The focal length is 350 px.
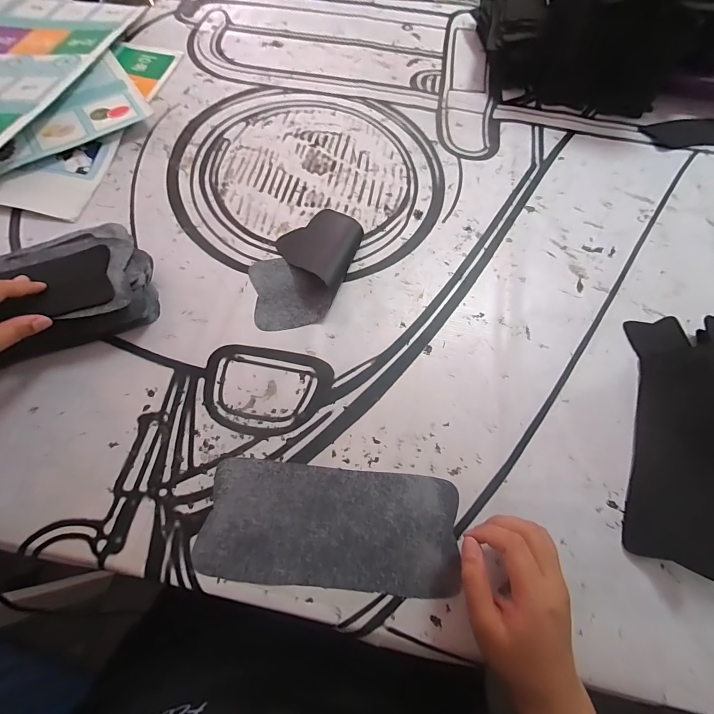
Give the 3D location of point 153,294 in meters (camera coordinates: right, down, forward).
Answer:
(-0.234, -0.073, 0.407)

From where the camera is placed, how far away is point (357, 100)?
0.572m

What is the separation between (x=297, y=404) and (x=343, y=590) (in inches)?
6.73

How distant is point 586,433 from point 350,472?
0.252m

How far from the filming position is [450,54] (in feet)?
2.119

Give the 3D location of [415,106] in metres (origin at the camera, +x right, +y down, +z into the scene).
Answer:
(0.095, -0.409, 0.576)

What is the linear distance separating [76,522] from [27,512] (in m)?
0.048

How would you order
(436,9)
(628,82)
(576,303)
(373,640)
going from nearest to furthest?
(373,640) → (576,303) → (628,82) → (436,9)

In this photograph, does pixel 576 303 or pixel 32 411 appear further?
pixel 576 303

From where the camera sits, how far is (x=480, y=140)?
21.71 inches

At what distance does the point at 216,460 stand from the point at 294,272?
228 mm

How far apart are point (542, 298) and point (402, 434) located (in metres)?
0.249

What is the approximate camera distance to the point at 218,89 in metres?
0.566

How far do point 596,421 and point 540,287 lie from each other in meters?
0.171

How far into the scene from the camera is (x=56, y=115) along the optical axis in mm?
489

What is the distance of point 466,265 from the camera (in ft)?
1.479

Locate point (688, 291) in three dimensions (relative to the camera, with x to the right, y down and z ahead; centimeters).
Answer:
(42.7, -8.4, 45.4)

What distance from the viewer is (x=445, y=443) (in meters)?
0.359

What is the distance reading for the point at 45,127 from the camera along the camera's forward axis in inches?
18.80

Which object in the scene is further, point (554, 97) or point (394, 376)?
point (554, 97)

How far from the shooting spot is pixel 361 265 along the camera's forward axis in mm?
440

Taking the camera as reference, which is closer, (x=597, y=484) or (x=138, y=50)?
(x=597, y=484)

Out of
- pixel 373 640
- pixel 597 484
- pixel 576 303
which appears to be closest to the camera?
pixel 373 640
